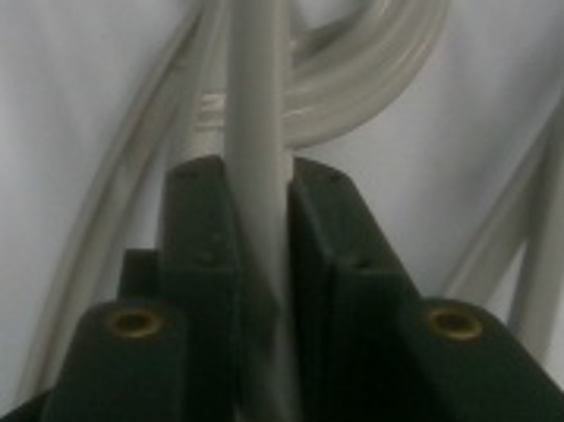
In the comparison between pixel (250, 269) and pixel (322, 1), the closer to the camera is pixel (250, 269).
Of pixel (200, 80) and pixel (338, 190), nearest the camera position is pixel (338, 190).
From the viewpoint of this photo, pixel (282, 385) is 0.084 m away.
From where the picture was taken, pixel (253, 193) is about 0.093 m away.
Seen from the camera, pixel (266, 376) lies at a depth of 0.085 m.
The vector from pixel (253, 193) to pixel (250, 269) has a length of 0.011 m.
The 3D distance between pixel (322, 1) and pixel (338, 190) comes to 0.114 m.
